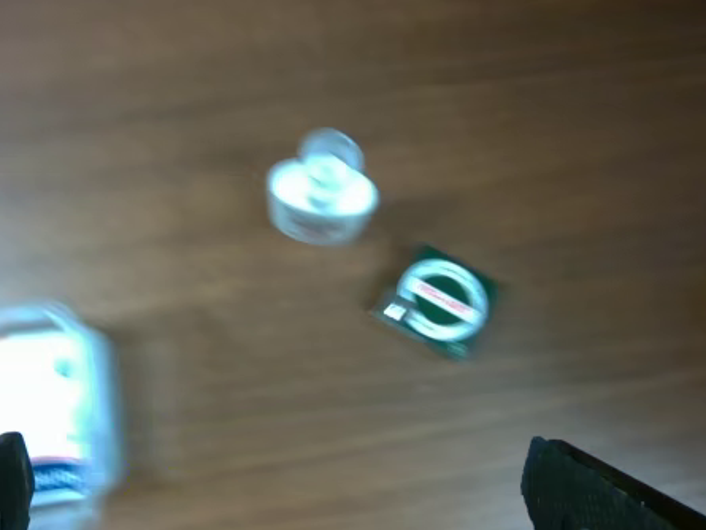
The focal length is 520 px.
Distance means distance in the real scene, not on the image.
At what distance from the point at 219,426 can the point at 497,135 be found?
0.318 m

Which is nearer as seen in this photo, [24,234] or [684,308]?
[24,234]

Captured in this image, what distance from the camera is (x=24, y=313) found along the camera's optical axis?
0.358 metres

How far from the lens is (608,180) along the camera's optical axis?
0.444 metres

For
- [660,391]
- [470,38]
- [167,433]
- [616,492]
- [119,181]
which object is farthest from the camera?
[470,38]

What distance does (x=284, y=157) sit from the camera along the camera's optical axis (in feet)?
1.347

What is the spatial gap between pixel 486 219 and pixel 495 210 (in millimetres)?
12

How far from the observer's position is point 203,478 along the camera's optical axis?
35.7 cm

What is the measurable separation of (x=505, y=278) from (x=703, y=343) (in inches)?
6.32

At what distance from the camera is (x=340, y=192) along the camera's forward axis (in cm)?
29.2

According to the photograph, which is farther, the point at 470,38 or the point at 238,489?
the point at 470,38

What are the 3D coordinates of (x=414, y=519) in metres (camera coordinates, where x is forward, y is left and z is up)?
(0.373, -0.043, -0.182)

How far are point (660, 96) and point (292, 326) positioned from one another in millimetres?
366

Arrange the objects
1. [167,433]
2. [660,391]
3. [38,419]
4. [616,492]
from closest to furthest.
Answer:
[616,492] → [38,419] → [167,433] → [660,391]

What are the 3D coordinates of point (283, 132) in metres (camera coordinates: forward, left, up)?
(0.415, 0.057, 0.107)

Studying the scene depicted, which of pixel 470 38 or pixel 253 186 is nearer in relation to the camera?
pixel 253 186

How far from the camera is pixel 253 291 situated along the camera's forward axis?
1.269 ft

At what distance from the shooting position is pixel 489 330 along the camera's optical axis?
406mm

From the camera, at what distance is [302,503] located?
0.363 meters

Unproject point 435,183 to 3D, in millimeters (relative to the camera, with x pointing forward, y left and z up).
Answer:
(423, -64, 65)

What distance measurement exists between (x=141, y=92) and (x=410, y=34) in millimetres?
231

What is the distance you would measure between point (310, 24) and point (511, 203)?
0.736 ft

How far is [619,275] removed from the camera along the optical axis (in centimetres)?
43.0
